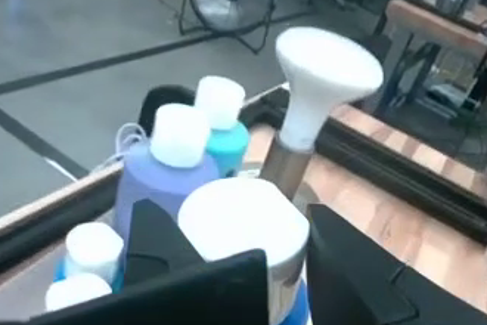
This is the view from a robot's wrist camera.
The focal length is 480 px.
[request] How wide is the white cap near <182, 124> where the fingers would close on it in cm? Answer in JSON.
[reply] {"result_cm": 2.6}
[request] Where along the depth axis is the tall teal bottle near <222, 93>, counting from the camera in cm? Answer in JSON.
[reply] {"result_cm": 27.4}
[request] Judging from the image, how far is the white cap near <182, 124> from the tall blue bottle near <168, 161> in cm? Answer in JSON.
[reply] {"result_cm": 2.0}
[request] The white cap near <182, 124> — depth in cm? Answer in JSON.
[reply] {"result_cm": 23.0}
